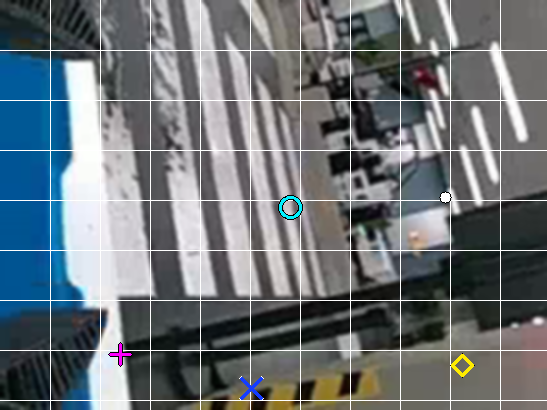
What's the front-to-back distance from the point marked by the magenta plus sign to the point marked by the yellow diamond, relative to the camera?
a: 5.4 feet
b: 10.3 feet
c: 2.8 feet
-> a
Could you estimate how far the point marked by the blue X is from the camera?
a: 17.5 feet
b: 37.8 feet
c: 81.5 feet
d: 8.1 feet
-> d
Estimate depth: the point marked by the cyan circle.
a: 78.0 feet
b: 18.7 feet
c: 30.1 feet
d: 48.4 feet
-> b
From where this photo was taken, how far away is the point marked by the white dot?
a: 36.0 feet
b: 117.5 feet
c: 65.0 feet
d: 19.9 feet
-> a
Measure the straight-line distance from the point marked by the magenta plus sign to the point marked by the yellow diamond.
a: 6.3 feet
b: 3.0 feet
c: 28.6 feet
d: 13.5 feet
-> a
